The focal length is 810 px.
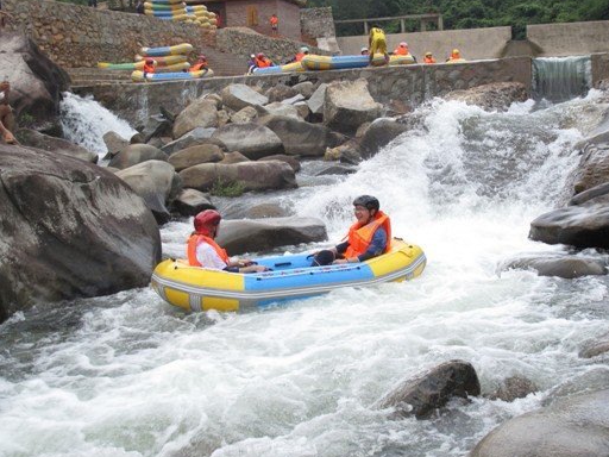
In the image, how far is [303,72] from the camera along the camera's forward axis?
17.7m

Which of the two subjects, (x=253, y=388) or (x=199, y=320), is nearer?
(x=253, y=388)

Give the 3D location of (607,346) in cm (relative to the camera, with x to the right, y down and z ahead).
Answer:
(195, 76, 519)

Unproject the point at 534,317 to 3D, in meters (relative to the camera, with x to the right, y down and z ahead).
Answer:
(1.76, 0.68, 6.20)

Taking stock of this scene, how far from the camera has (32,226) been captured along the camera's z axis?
724cm

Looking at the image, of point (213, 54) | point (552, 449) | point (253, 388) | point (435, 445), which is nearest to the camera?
point (552, 449)

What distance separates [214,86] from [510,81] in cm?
620

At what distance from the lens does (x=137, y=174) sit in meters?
10.6

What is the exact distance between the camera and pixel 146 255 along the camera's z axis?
8.18 meters

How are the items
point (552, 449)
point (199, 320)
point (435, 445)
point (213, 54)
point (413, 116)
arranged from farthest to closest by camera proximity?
point (213, 54), point (413, 116), point (199, 320), point (435, 445), point (552, 449)

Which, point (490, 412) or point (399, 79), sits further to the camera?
point (399, 79)

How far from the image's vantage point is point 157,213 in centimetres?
1041

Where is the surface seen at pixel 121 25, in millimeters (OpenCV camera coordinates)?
(-4714, -5239, 21010)

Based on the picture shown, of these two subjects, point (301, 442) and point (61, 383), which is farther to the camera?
point (61, 383)

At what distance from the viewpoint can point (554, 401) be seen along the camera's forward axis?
14.8ft

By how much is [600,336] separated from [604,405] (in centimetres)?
152

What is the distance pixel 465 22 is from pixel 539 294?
3262cm

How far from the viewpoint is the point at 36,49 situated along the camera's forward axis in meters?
14.8

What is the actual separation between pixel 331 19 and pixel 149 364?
95.4 feet

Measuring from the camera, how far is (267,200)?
37.9 ft

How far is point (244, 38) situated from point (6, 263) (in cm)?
2065

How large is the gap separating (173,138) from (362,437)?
37.7 ft

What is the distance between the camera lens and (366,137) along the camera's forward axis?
1357cm
